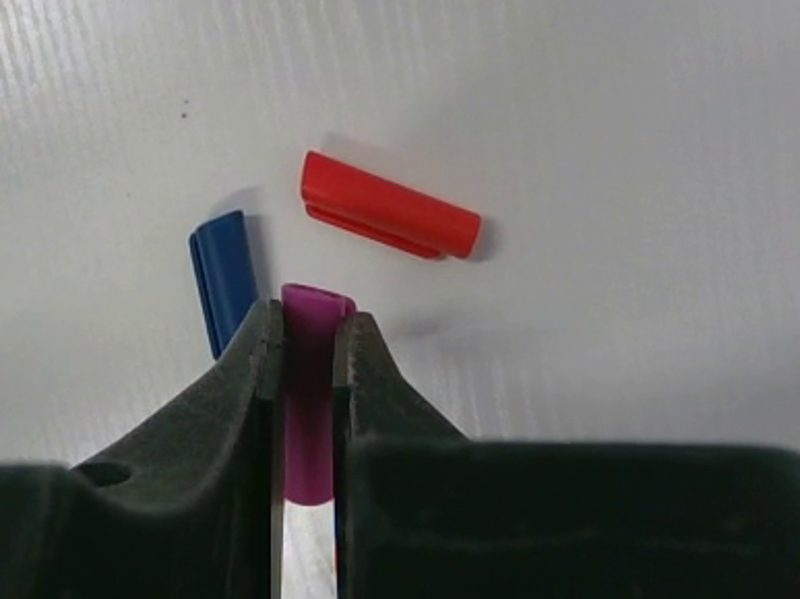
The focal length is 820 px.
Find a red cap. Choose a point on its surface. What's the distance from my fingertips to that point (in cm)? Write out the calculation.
Where the fingertips would meet: pixel (337, 321), depth ≈ 14.9 cm
Red cap: pixel (346, 195), depth ≈ 18.0 cm
Forward = object depth − fingertip depth = 18.0 − 14.9 = 3.1 cm
Right of the fingertips ≈ 0.1 cm
Down from the fingertips ≈ -2.4 cm
Total distance = √(forward² + right² + down²) = √(3.1² + 0.1² + (-2.4)²) = 3.9 cm
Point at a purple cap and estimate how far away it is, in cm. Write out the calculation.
Location: (313, 312)
Edges: (318, 290), (318, 502)
Apparent size = 502 − 290 = 212 px
True size ≈ 4.0 cm
Distance = focal length × true size ÷ apparent size = 820 × 4.0 ÷ 212 = 15.5 cm
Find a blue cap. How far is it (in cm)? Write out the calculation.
Location: (222, 257)
Edges: (199, 289), (254, 279)
Apparent size = √((254 − 199)² + (289 − 279)²) = 56 px
True size ≈ 1.3 cm
Distance = focal length × true size ÷ apparent size = 820 × 1.3 ÷ 56 = 19.0 cm
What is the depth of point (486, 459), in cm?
3.5
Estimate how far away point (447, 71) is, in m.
0.185
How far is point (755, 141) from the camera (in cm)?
18.2
